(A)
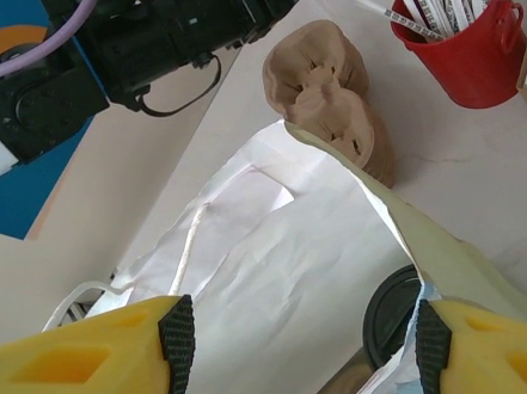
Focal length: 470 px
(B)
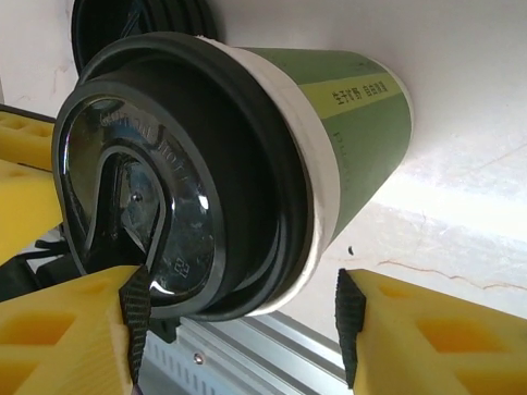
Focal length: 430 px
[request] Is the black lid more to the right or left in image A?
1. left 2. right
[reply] 2
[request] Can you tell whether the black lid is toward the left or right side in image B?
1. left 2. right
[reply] 1
